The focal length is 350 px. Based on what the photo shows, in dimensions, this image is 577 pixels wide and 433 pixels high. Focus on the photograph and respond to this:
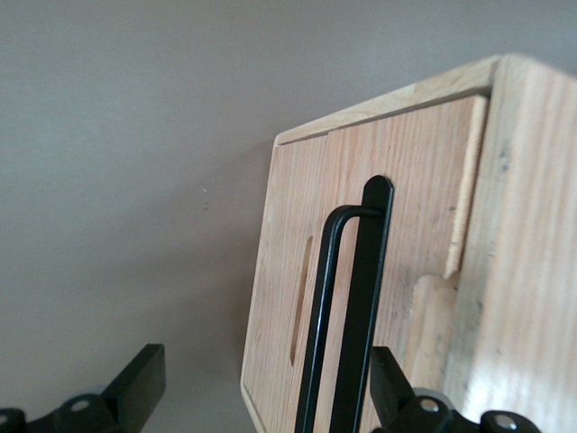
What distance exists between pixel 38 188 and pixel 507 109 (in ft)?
1.35

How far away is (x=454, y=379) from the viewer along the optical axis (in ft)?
0.54

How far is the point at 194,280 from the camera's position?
1.420 feet

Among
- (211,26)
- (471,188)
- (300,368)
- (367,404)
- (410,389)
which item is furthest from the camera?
(211,26)

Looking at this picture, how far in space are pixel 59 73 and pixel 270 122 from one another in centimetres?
23.1

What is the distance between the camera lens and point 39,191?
35.8cm

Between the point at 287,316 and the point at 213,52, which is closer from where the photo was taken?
the point at 287,316

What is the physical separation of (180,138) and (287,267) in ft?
0.65

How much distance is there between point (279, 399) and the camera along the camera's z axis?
34.7 centimetres

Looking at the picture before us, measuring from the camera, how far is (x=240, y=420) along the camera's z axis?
47.7 centimetres

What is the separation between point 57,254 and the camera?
372mm

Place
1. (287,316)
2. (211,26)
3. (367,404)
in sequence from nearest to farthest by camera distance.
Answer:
(367,404) < (287,316) < (211,26)

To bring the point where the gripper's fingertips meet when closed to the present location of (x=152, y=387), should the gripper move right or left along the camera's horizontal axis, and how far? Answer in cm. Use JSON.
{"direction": "left", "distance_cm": 4.1}

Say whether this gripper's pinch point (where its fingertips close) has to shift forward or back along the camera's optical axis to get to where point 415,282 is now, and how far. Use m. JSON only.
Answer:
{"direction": "forward", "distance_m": 0.025}

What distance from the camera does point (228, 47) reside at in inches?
16.39

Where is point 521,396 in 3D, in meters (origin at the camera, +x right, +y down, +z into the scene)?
(0.113, 0.086, 0.170)

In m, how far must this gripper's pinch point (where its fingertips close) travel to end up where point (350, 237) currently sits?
0.10

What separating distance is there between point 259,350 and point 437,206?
0.31 meters

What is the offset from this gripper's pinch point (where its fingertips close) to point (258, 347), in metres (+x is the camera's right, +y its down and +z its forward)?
(-0.027, 0.100, 0.256)

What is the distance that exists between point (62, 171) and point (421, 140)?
0.36 m

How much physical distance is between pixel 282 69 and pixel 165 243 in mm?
261

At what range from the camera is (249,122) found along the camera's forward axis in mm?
437

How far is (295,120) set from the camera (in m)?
0.46

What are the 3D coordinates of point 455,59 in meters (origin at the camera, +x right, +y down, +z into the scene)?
(0.260, -0.255, 0.549)

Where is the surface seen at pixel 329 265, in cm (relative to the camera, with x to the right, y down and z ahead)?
(2.3, 2.6, 20.5)

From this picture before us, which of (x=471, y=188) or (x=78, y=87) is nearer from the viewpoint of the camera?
(x=471, y=188)

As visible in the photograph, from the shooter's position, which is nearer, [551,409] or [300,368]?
[551,409]
